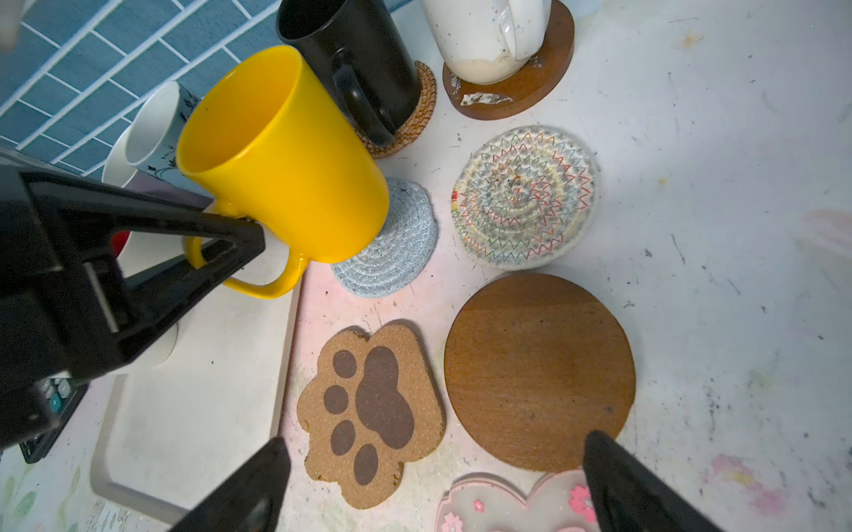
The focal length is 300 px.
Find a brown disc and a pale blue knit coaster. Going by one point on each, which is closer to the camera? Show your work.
Brown disc: at (539, 375), depth ≈ 18.0 cm
Pale blue knit coaster: at (386, 267), depth ≈ 25.0 cm
Depths: 18.0 < 25.0
Answer: brown disc
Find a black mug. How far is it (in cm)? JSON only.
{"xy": [344, 36], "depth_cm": 21.0}
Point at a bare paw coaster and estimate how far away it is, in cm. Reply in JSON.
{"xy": [368, 408], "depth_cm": 22.3}
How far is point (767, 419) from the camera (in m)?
0.14
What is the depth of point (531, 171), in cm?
22.0
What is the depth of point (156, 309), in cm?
13.3
